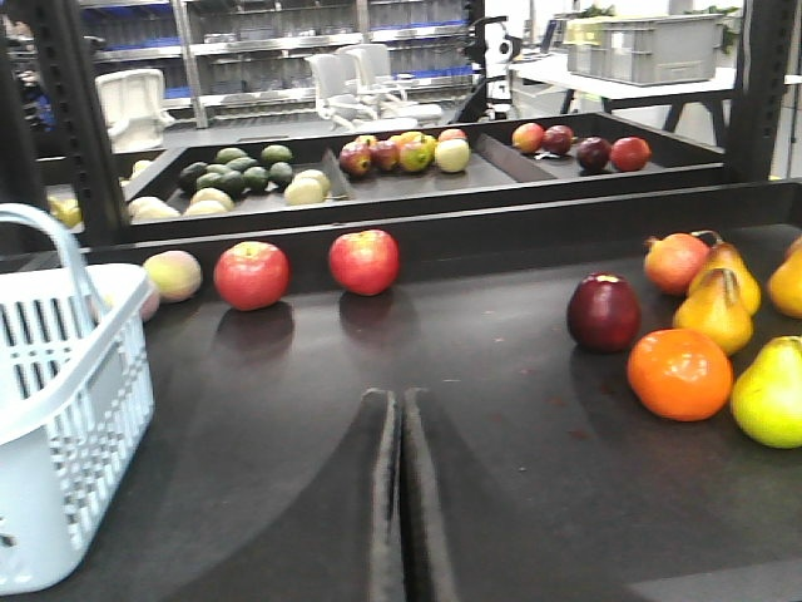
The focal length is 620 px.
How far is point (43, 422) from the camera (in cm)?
38.1
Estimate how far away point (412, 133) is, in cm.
161.2
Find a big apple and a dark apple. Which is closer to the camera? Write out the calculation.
Big apple: at (252, 272), depth ≈ 81.4 cm
Dark apple: at (603, 316), depth ≈ 64.2 cm
Depths: 64.2 < 81.4
Closer: dark apple
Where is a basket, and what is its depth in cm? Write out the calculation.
Pixel: (77, 394)
Edges: (76, 245), (76, 566)
Apparent size = 566 - 245 = 321 px
Physical size ≈ 22.7 cm
Distance from the camera = focal length · physical size / apparent size = 620 · 22.7 / 321 = 43.8 cm
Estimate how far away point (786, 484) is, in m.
0.48
